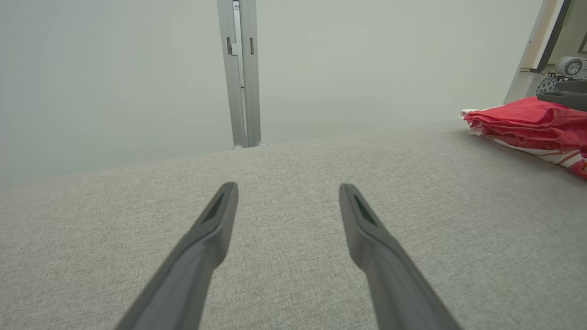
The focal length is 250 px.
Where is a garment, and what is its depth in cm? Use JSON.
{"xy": [543, 128], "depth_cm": 29.7}
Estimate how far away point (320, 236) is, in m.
0.218
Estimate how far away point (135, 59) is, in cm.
53.3
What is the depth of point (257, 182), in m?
0.293
